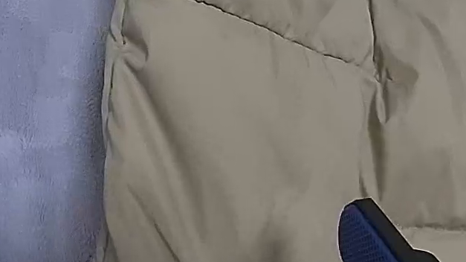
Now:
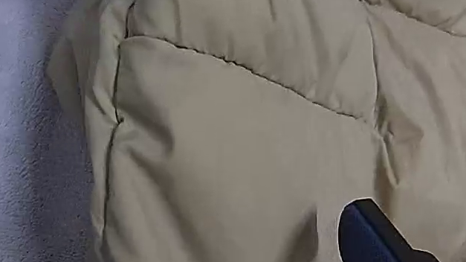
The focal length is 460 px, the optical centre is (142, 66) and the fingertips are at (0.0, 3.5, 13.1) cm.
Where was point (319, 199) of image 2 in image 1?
[295, 123]
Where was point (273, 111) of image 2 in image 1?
[241, 41]
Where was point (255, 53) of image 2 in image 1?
out of view
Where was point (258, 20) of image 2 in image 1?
out of view
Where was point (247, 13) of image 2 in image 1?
out of view
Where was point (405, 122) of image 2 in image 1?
[400, 66]
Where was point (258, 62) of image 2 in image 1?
[225, 3]
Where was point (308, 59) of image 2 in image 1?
[280, 4]
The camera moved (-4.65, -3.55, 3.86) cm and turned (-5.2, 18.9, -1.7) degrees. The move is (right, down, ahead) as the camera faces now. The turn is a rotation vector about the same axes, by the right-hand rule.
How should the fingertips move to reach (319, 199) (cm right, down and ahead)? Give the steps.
In image 1: (295, 123)
Lens distortion: large, but it has little effect on this depth
Corrected for the turn = (295, 123) rotated by (5.2, -18.9, 1.7) degrees = (136, 81)
Parallax in x = 136 − 319 = -183 px
Pixels from centre = 136 − 142 = -6 px
Depth = (focal length × move right − pixels from centre × move ahead) ÷ parallax = (460 × (-4.65) − (-6) × 3.86) ÷ (-183) = (-2139 − (-23.16)) ÷ (-183) = -2115.84 ÷ (-183) = 11.6 cm
Right of the camera ≈ 4.9 cm
Down from the camera ≈ 3.6 cm
From the fingertips = (right, down, depth) − fingertips = (4.9, 3.6, 11.6) − (0.0, 3.5, 13.1) = (4.9, 0.1, -1.5) cm
Between the fingers? maybe
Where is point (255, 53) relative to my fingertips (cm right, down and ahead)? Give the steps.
In image 1: out of view, so can't triangulate
Estimated depth ≈ 11.6 cm
Right of the camera = (x − centre x) × depth ÷ focal length = (255 − 142) × 11.6 ÷ 460 = 2.8 cm
Down from the camera = (y − centre y) × depth ÷ focal length = (53 − 66) × 11.6 ÷ 460 = -0.3 cm
From the fingertips = (right, down, depth) − fingertips = (2.8, -0.3, 11.6) − (0.0, 3.5, 13.1) = (2.8, -3.8, -1.5) cm
Between the fingers? no
